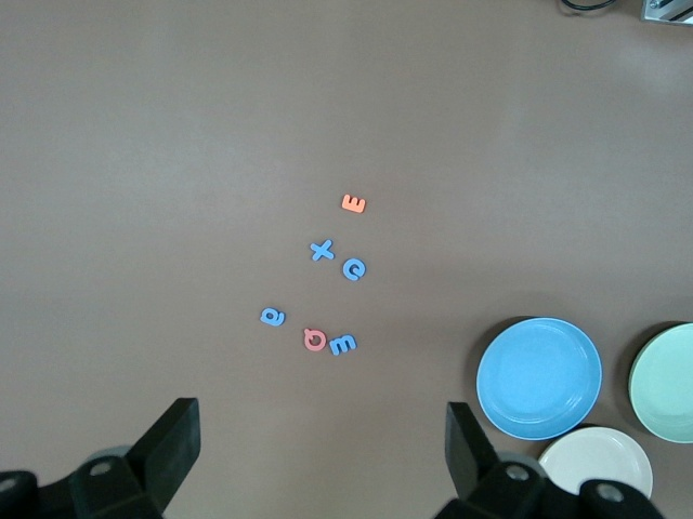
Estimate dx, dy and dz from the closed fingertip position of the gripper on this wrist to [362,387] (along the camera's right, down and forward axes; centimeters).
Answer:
(3.0, 13.2, 49.6)

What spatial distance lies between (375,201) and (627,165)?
392 mm

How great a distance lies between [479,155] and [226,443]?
0.595 metres

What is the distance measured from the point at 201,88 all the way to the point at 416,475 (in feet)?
2.243

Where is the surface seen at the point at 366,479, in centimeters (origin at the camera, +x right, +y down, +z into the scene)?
(2.7, 35.0, 67.7)

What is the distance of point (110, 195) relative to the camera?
61.3 centimetres

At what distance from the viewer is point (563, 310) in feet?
2.161

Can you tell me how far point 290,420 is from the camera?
662 mm

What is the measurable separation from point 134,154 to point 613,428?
0.866m

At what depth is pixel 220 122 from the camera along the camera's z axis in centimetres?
60.8

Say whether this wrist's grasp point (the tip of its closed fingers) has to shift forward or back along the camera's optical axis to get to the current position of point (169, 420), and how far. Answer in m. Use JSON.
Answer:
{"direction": "back", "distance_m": 0.034}

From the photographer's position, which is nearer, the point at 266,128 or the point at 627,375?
the point at 266,128

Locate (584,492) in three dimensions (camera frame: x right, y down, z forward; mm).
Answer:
(55, 54, 98)

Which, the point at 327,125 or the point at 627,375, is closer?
the point at 327,125

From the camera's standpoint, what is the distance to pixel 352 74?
23.90 inches

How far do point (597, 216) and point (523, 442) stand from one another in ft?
1.248

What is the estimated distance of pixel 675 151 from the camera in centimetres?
63.8

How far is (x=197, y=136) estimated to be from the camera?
1.996ft

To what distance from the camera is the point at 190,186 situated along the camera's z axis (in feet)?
2.022

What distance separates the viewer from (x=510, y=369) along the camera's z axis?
0.659 meters

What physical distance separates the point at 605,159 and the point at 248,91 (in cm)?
54.5

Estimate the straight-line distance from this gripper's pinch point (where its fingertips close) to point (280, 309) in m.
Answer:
0.487

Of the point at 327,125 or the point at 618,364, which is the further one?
the point at 618,364

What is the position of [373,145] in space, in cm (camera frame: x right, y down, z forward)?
(3.4, -17.6, 62.0)

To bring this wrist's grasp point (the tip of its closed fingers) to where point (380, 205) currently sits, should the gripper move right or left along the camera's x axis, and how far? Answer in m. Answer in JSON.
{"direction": "right", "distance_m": 0.056}
